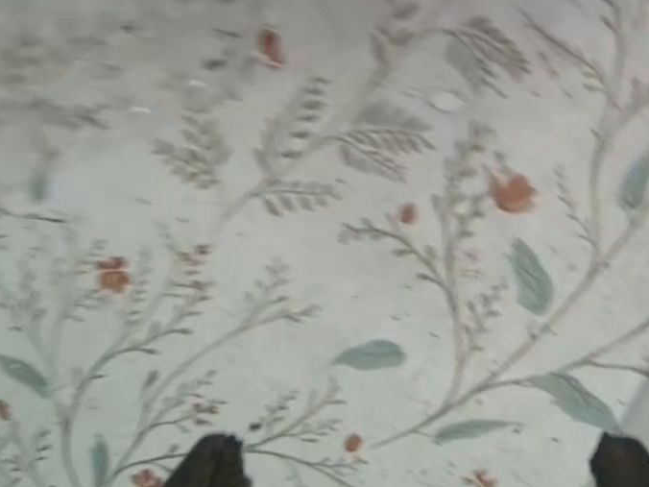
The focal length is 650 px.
Work out which of point column 576, row 171 and point column 394, row 238 is closer to the camera.
Answer:
point column 576, row 171
Check which of point column 67, row 352 and point column 443, row 27 is farther from the camera.
Answer:
point column 67, row 352
Point column 378, row 44 is how far from the camera in cm?
Answer:
17.3
Estimate the distance from the camera to point column 484, row 471. (in cm)
Answer:
22.8
From this vantage point, how far off is point column 553, row 108 in cm?
Answer:
16.4
Taking depth into account, what's the distance between point column 67, row 352 and point column 378, row 44 in cm?
Answer:
16.9
In the actual world, point column 576, row 171 is how far from point column 394, row 238 in cm?
Answer:
5.8
